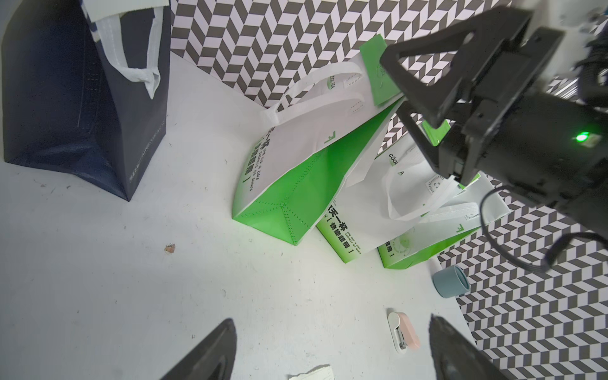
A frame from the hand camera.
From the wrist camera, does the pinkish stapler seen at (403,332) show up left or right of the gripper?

right

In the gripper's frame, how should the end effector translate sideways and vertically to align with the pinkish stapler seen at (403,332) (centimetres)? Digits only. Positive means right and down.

15.4, 30.3

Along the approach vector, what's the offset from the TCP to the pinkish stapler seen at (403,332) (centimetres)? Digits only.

20.1

